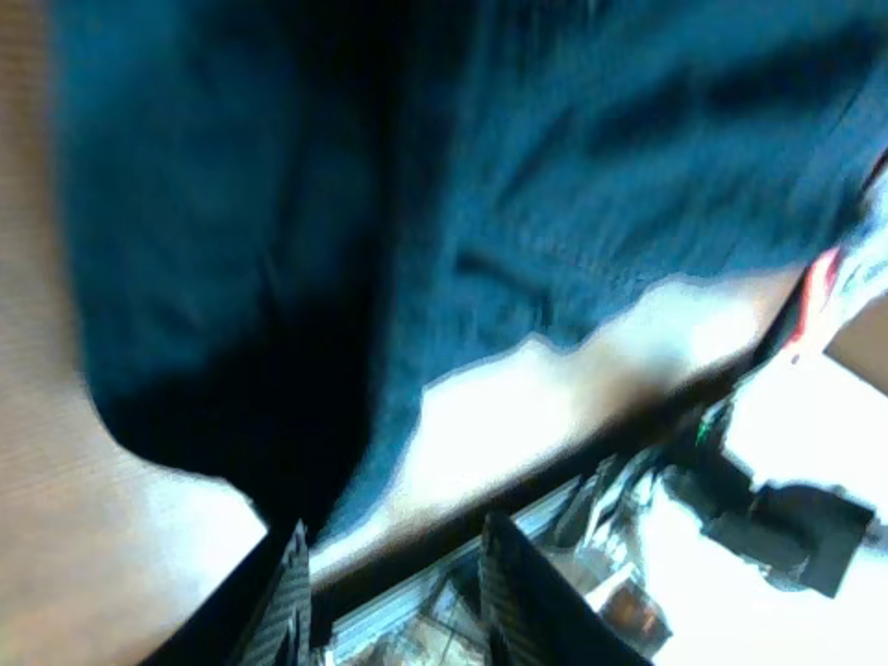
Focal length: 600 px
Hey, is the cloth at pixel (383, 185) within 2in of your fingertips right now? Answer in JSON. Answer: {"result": false}
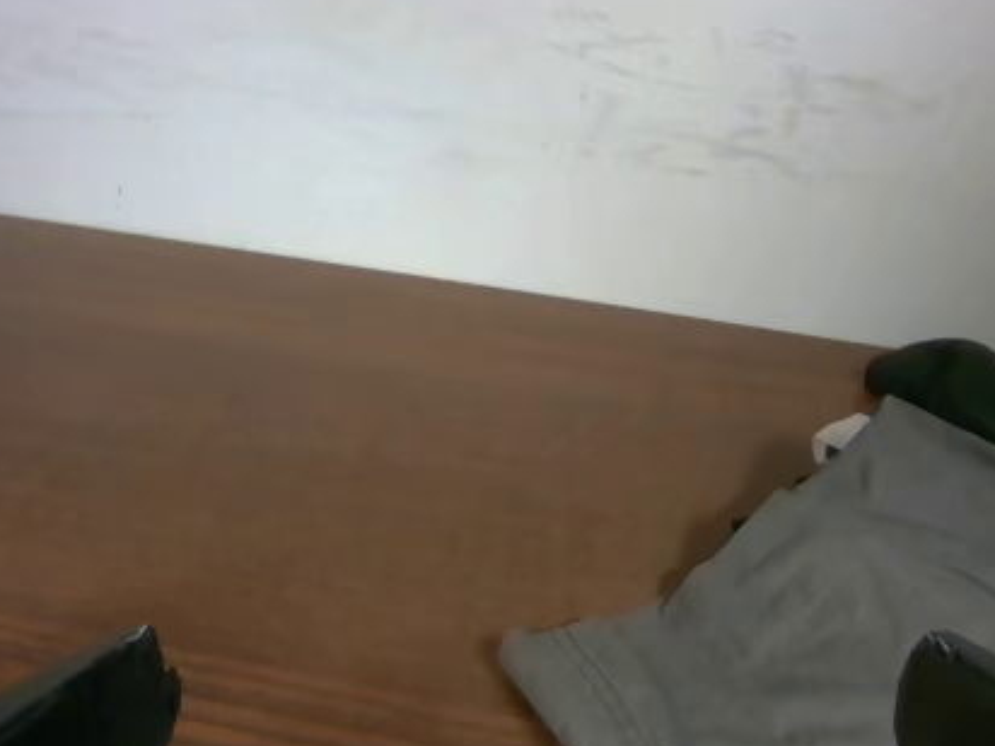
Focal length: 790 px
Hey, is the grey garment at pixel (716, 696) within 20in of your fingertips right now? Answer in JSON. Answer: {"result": true}
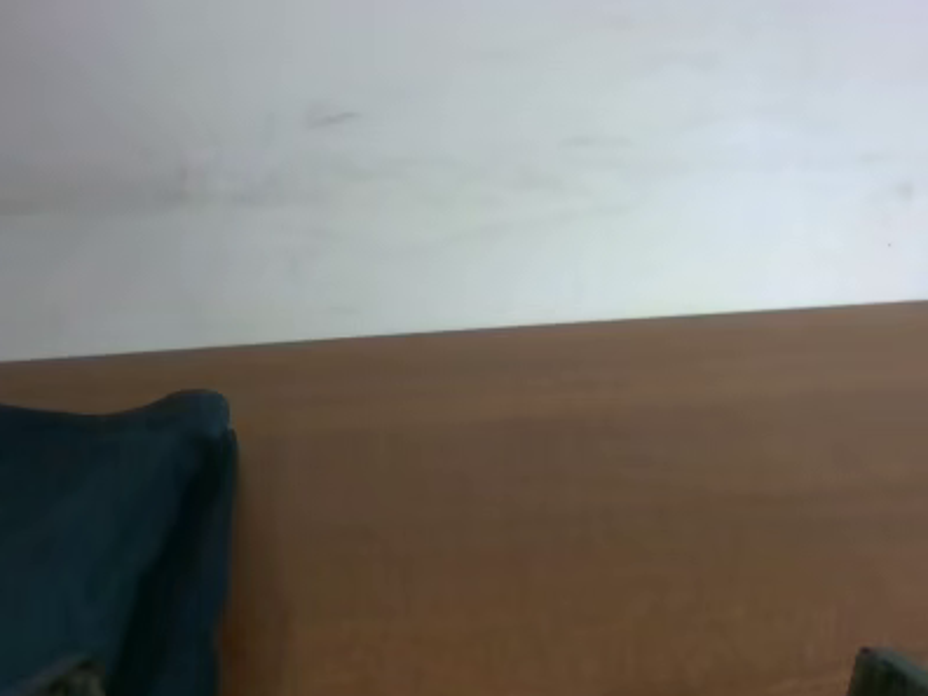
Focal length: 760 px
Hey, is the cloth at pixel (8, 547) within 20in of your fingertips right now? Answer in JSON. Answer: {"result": true}
